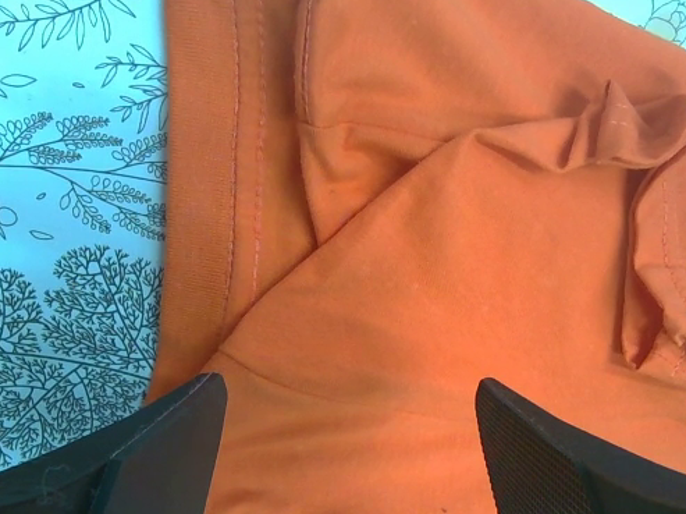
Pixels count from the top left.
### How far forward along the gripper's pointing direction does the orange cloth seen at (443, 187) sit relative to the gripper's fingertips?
I'd say 6.2 centimeters.

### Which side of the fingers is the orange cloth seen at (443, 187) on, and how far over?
It comes to 3.0 centimeters right.

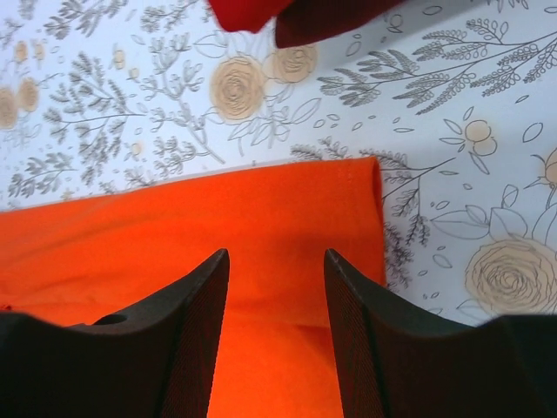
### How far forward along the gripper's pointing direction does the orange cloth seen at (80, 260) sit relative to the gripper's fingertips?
I'd say 7.2 centimeters.

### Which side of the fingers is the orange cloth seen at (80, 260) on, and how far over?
It comes to 16.8 centimeters left.

